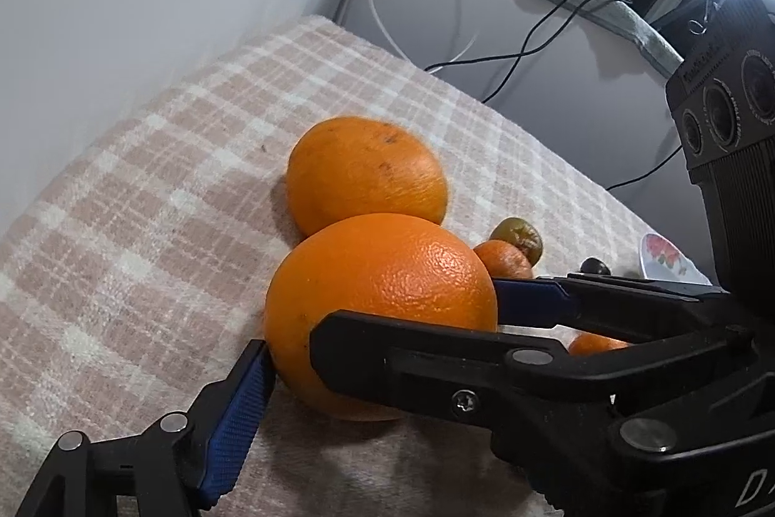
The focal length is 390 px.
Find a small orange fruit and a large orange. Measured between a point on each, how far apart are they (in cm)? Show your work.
Small orange fruit: at (502, 259), depth ≈ 18.2 cm
Large orange: at (349, 166), depth ≈ 14.6 cm
Gap across the image ≈ 8.0 cm
Depth gap = 18.2 - 14.6 = 3.6 cm
Distance = √(gap across the image² + depth gap²) = √(8.0² + 3.6²) = 8.8 cm
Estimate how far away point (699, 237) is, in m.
0.55
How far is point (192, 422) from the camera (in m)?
0.07
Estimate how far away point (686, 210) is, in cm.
52.2
